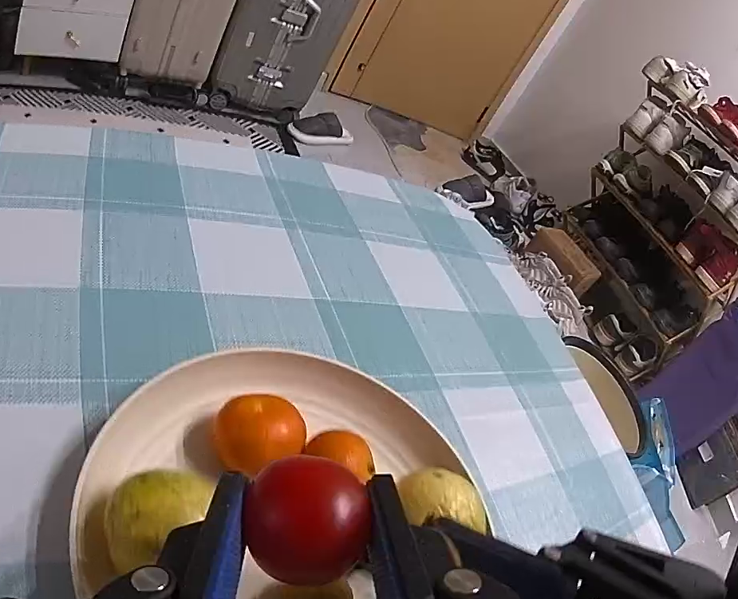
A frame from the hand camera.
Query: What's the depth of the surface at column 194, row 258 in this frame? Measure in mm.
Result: 350 mm
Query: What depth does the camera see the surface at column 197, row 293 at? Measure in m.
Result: 0.327 m
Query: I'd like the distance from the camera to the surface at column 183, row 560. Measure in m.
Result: 0.077 m
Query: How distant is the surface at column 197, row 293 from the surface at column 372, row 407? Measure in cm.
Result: 14.3 cm
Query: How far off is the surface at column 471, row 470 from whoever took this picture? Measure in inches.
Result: 13.3 in
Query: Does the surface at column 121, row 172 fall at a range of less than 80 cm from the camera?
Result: yes
